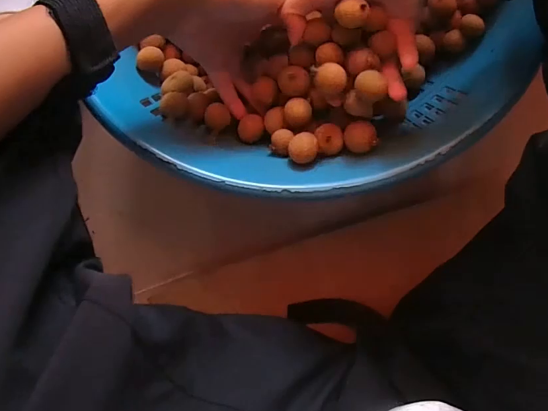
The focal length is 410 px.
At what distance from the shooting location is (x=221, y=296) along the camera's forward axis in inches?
17.02

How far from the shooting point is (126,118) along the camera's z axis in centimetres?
27.8

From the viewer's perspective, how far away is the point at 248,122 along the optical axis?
0.311 m

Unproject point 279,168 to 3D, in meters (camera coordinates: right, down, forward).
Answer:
(0.003, -0.026, 0.289)

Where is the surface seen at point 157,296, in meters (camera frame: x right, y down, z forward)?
(-0.132, 0.096, 0.433)

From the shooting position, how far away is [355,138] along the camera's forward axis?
0.282 m

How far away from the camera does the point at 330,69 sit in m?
0.258

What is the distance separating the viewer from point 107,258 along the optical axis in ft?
1.421

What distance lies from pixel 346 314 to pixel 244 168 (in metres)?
0.212

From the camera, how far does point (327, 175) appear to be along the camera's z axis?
28.1 cm

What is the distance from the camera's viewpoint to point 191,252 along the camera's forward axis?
42.4 centimetres

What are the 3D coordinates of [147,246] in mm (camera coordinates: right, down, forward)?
(-138, 39, 425)

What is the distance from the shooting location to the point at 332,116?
0.299 metres
